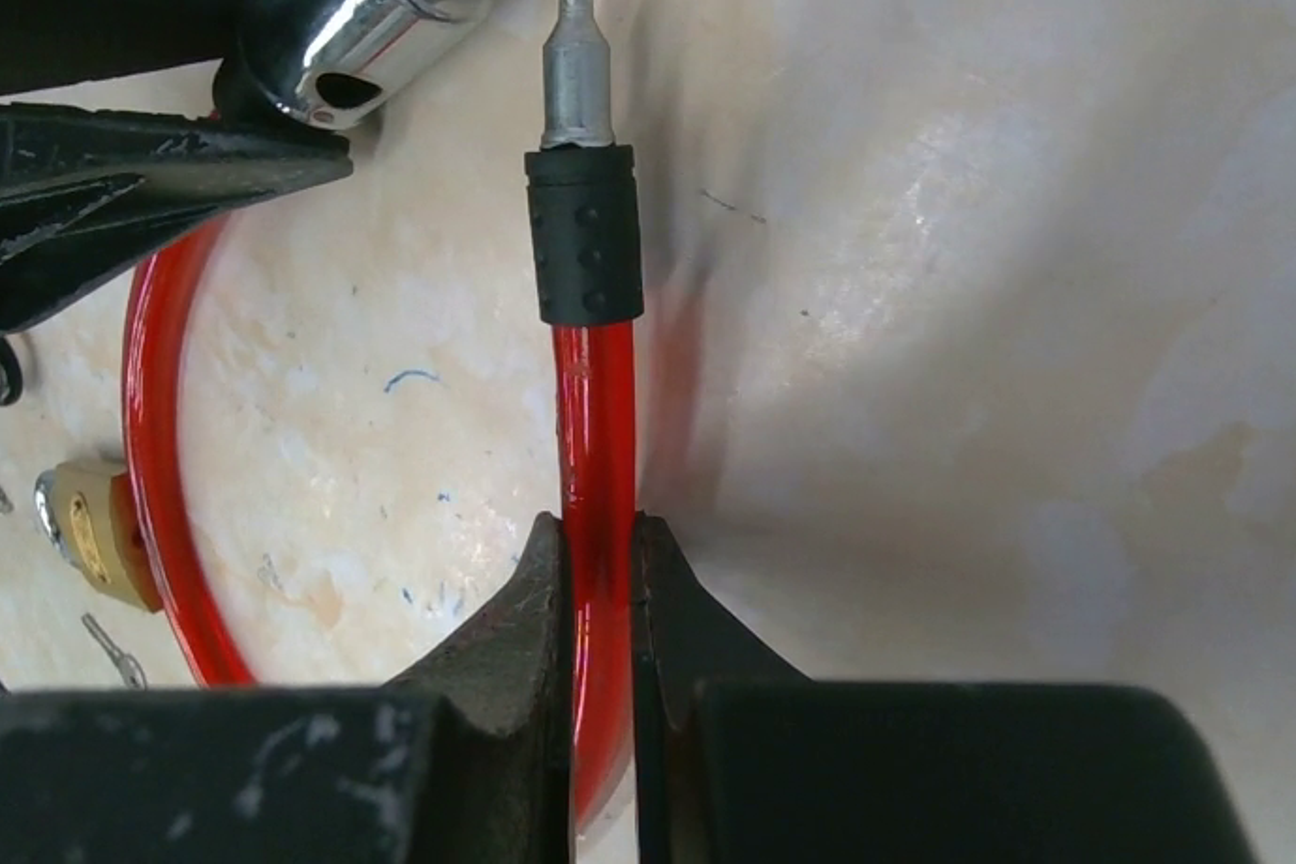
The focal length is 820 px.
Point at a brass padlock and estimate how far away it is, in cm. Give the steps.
Position in the image: (83, 489)
Endpoints: (74, 460), (110, 596)
Size in the image = sqrt((110 - 74)^2 + (596 - 460)^2) = 141 px
Actual size: about 4.7 cm
Depth = focal length * actual size / size in the image = 820 * 4.7 / 141 = 27.3 cm
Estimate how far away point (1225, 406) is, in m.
0.097
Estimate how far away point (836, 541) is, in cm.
13.2
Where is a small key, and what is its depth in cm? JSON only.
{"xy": [126, 665], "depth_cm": 32.2}
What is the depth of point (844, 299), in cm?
11.9
